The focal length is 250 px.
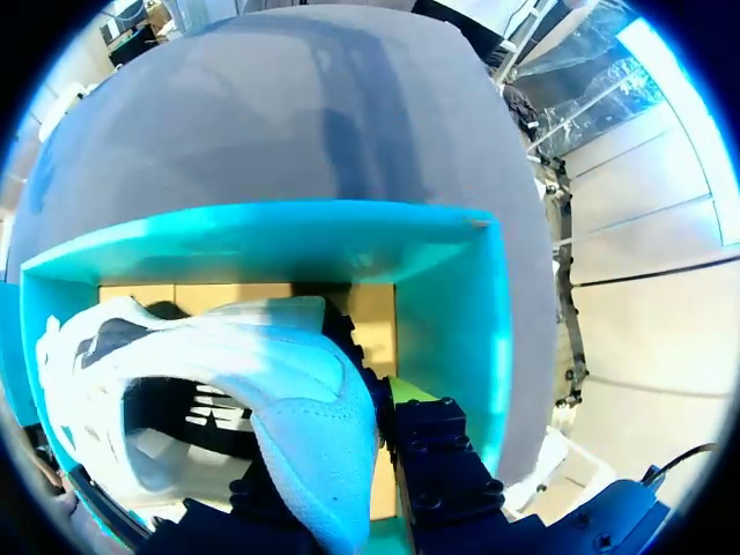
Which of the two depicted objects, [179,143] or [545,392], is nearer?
[179,143]

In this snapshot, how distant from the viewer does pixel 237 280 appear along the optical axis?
0.178m

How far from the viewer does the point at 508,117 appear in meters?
0.286

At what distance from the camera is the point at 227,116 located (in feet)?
0.693

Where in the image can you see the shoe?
[230,382]

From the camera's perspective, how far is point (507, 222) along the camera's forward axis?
255 millimetres

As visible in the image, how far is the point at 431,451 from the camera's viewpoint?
60 mm

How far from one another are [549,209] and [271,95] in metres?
1.747

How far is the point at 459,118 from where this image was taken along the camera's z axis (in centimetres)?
26.3

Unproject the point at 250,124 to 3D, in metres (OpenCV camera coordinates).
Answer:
(-0.136, -0.184, 0.215)

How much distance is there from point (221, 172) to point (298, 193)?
0.094 meters

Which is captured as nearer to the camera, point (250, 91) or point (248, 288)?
point (248, 288)

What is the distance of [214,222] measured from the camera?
7.0cm

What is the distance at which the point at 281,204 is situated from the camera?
74mm

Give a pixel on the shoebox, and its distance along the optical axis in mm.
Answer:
(288, 237), 89 mm

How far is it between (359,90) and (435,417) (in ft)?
1.117

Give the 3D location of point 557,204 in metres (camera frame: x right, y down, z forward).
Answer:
(1.376, -0.574, 1.303)

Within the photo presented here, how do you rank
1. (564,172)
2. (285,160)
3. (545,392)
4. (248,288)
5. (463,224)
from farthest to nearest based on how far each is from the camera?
(564,172) > (545,392) > (285,160) > (248,288) > (463,224)

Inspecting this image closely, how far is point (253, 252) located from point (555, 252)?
5.415ft
